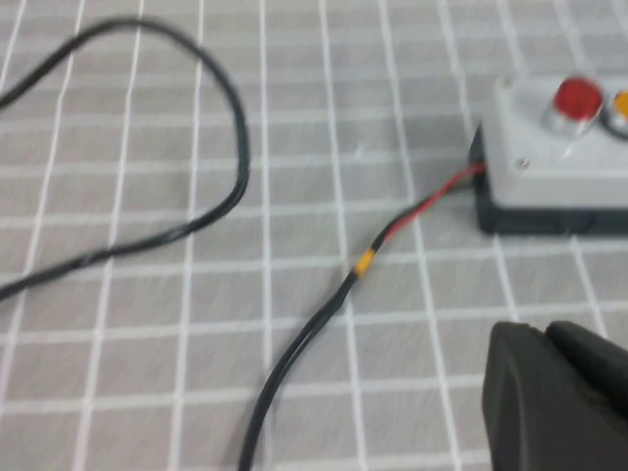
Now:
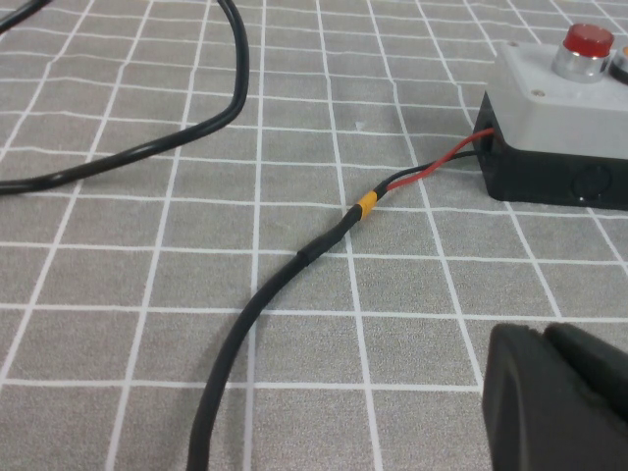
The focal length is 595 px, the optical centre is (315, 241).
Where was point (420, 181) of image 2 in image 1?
[416, 217]
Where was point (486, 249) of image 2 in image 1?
[473, 300]
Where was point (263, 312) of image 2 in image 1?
[276, 394]
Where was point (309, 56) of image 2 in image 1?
[309, 51]
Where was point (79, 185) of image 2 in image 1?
[111, 261]
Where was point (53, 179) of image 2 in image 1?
[88, 260]
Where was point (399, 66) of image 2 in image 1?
[402, 53]
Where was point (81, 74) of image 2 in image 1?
[91, 110]
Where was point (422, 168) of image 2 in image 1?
[417, 207]
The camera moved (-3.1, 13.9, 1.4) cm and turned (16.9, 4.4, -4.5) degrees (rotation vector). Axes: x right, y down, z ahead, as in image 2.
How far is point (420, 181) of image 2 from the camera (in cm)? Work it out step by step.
Same point in image 1: (416, 217)
Lens distortion: small
With the camera's turn undone = (416, 217) rotated by (-16.9, -4.4, 4.5) degrees = (366, 402)
Parallax in y = 402 − 181 = 221 px
Pixels from centre = 402 − 241 = 161 px
Depth = (focal length × move down − pixels from centre × move ahead) / parallax = (595 × 13.9 − 161 × 1.4) / 221 = (8270.5 − 225.4) / 221 = 8045.1 / 221 = 36.4 cm
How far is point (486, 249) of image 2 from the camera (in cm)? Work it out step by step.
Same point in image 1: (473, 300)
Lens distortion: small
With the camera's turn undone = (473, 300) rotated by (-16.9, -4.4, 4.5) degrees = (423, 497)
Parallax in y = 497 − 249 = 248 px
Pixels from centre = 497 − 241 = 256 px
Depth = (focal length × move down − pixels from centre × move ahead) / parallax = (595 × 13.9 − 256 × 1.4) / 248 = (8270.5 − 358.4) / 248 = 7912.1 / 248 = 31.9 cm
